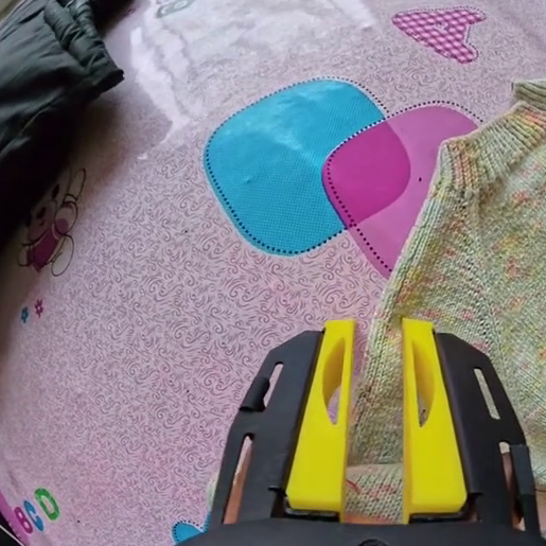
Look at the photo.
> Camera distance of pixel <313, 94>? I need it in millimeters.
I'd estimate 210 mm.
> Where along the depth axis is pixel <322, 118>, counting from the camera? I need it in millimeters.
Depth: 205 mm.
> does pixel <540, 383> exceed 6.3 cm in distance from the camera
Yes
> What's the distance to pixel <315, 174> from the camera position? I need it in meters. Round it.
I'd say 0.20 m.
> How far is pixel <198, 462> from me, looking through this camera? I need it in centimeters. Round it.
It's 19 cm away.
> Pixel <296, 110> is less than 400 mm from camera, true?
Yes
